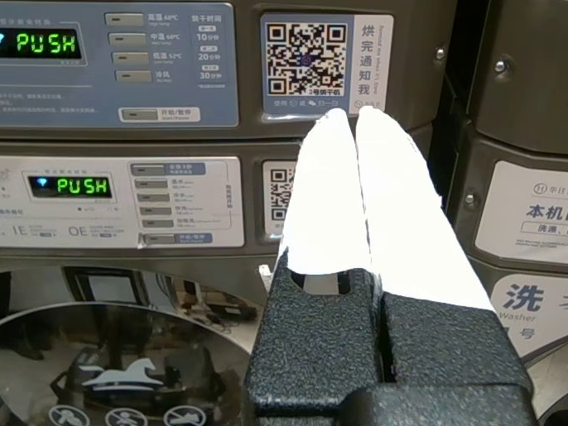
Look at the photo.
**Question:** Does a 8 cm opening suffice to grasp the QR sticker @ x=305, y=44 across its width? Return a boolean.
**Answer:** True

